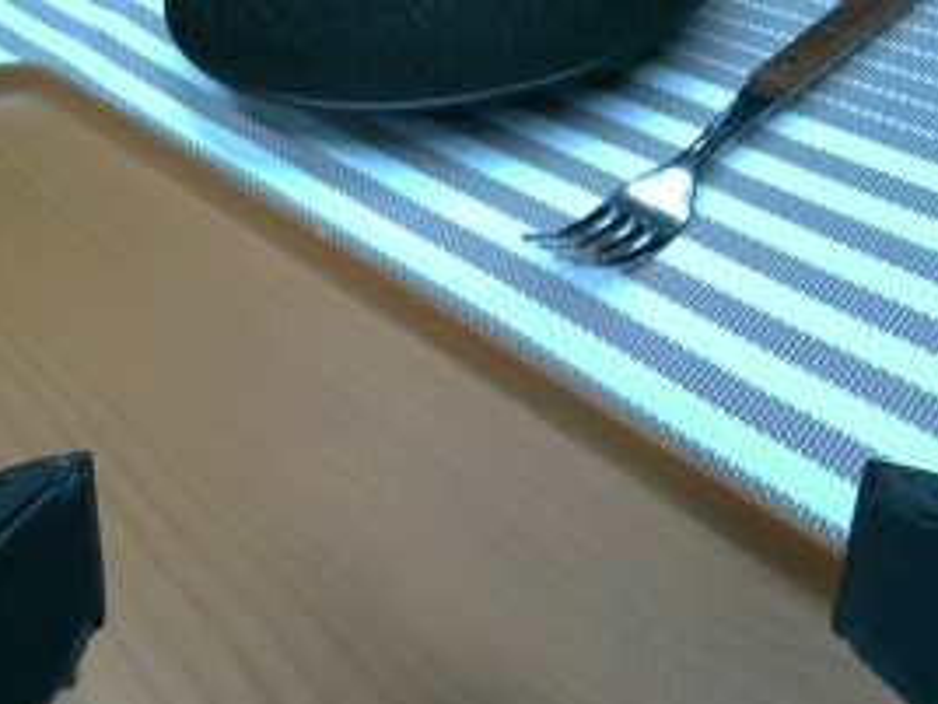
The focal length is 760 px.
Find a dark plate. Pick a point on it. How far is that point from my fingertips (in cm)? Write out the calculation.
Where the fingertips would meet: pixel (451, 464), depth: about 11.2 cm
Dark plate: pixel (323, 54), depth: about 27.5 cm
Forward = object depth - fingertip depth = 27.5 - 11.2 = 16.3 cm
Right of the fingertips: about -3.3 cm
Down from the fingertips: about -13.9 cm
Straight-line distance = sqrt(forward^2 + right^2 + down^2) = sqrt(16.3^2 + (-3.3)^2 + (-13.9)^2) = 21.7 cm
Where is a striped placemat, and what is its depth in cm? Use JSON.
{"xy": [859, 323], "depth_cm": 19.2}
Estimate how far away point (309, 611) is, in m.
0.163
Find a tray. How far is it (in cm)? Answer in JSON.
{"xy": [467, 632], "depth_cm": 15.6}
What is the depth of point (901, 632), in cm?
8.1
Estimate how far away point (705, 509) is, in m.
0.161
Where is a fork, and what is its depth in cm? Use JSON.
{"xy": [631, 225], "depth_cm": 21.9}
